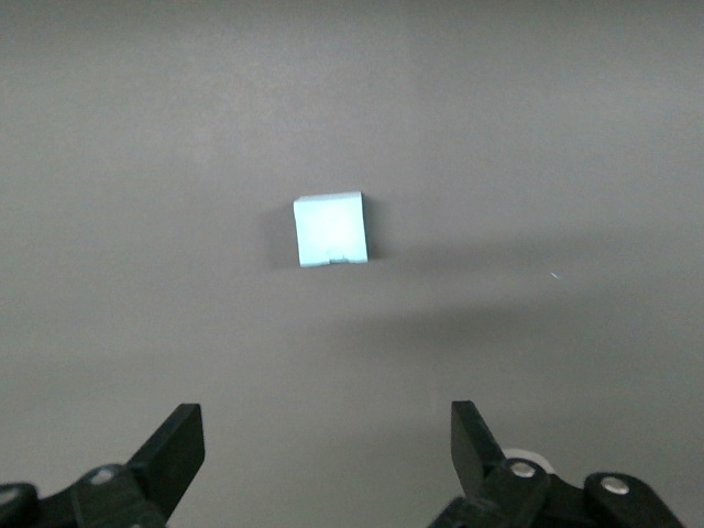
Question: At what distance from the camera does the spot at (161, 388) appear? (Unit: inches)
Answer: Looks like 18.8 in.

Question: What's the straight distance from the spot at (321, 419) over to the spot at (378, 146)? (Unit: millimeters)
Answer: Somewhere around 306 mm.

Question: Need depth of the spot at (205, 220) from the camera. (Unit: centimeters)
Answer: That's 43.6 cm.

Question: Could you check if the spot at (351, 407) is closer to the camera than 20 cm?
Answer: no

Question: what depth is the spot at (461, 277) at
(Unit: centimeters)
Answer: 44.9 cm, roughly.

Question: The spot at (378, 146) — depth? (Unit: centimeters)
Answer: Looks like 42.1 cm.

